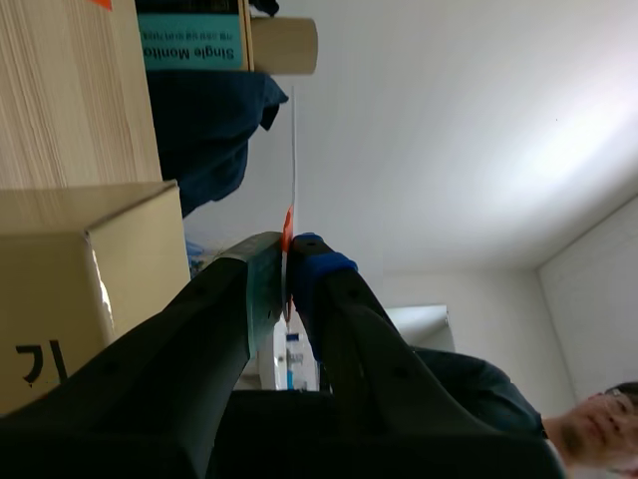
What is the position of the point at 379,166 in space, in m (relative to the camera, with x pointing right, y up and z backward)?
(0.203, 0.266, -1.467)

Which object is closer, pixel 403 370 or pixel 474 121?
pixel 403 370

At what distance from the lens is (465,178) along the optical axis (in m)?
1.54

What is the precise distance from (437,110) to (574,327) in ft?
5.28

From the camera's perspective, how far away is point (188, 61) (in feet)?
1.63

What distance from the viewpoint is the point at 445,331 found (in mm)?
2393

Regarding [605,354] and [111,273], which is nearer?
[111,273]

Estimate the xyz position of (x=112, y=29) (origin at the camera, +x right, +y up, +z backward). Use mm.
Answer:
(-198, 193, -357)

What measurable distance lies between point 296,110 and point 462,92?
1.646 feet

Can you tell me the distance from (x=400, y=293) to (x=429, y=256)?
34.9 cm

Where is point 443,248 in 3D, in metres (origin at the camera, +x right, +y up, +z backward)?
(0.641, -0.065, -2.121)

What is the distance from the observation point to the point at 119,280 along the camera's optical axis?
144mm

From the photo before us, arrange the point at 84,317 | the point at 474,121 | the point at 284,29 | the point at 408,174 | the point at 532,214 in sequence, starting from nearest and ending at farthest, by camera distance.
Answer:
1. the point at 84,317
2. the point at 284,29
3. the point at 474,121
4. the point at 408,174
5. the point at 532,214

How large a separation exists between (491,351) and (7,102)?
2472 mm

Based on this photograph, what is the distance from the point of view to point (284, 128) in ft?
4.18

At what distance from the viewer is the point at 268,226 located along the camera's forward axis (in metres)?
1.85

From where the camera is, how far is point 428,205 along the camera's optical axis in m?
1.72

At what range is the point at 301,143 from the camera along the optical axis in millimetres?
1344

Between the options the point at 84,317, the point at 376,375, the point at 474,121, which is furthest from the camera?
the point at 474,121

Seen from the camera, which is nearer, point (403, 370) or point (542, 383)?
point (403, 370)

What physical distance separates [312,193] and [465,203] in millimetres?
674

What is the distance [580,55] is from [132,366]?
1326 millimetres

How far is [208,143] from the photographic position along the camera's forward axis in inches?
21.16
